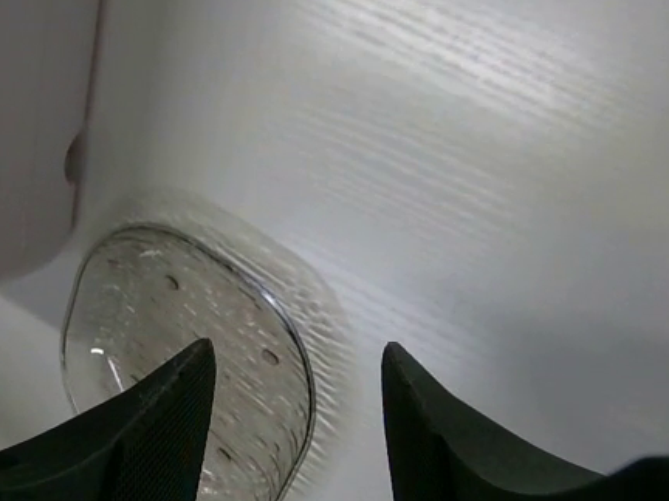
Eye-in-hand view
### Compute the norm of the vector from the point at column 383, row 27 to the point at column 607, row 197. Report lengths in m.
0.098

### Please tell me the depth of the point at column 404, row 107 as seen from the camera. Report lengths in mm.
225

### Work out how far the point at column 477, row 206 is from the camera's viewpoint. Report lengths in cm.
22.0

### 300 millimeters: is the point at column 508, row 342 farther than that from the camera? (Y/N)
N

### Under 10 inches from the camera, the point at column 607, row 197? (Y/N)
Y

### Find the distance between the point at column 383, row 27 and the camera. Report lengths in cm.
22.3

